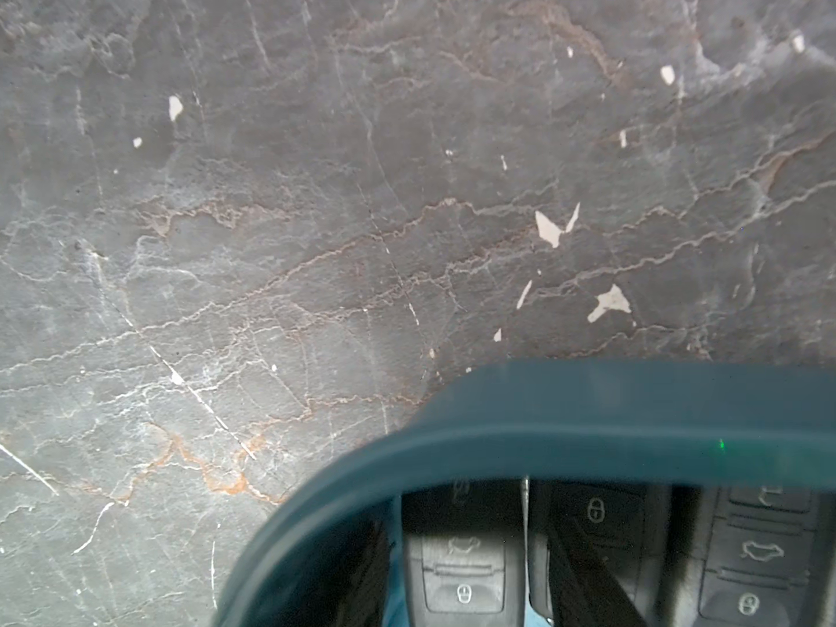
I want to know the distance between the gripper fingertips and the black car key located at <446, 612>. Tell me briefly.
Answer: approx 1.4 centimetres
